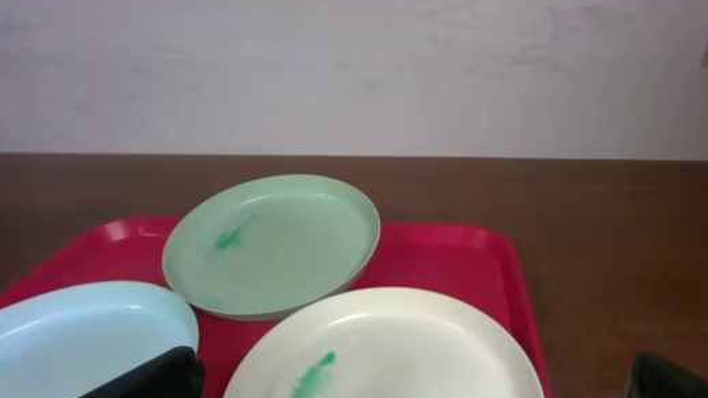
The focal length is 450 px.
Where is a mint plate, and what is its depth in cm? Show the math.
Location: (273, 243)
Opposite edges: (174, 289), (371, 201)
Size in pixels = sqrt((371 - 174)**2 + (289 - 201)**2) = 216 px
Physical size ~ 18.9 cm
Distance from the camera = focal length * physical size / size in pixels = 450 * 18.9 / 216 = 39.4 cm
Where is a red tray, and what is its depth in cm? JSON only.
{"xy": [449, 260], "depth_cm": 41.3}
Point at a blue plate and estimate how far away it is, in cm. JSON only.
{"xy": [72, 347], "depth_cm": 32.0}
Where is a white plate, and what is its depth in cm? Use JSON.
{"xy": [382, 383], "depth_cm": 29.2}
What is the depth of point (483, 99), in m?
0.574
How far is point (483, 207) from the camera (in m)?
0.500
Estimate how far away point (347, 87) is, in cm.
58.2
